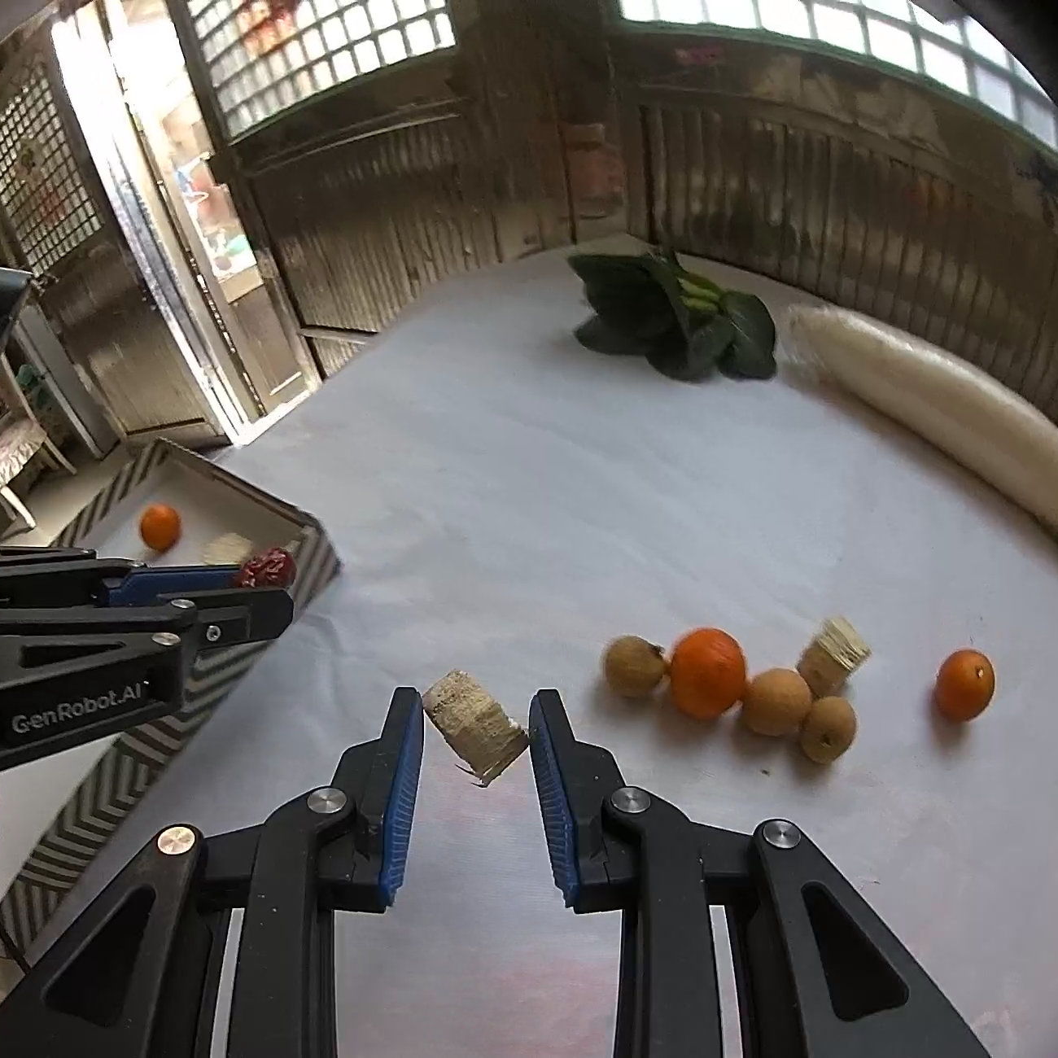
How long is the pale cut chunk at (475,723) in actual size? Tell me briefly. Maybe 0.027 m.
